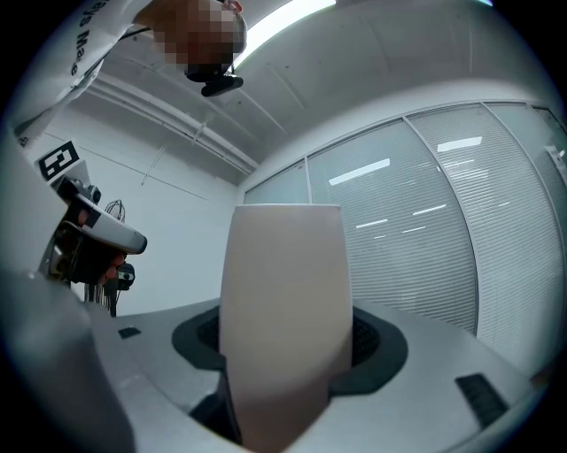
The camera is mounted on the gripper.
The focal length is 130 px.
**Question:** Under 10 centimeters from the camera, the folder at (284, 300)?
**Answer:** yes

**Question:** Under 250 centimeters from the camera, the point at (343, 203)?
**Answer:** yes

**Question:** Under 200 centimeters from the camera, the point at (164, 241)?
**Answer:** yes

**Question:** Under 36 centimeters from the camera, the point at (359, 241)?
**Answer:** no

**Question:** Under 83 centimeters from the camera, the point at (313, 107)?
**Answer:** no

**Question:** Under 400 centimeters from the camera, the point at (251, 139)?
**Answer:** yes

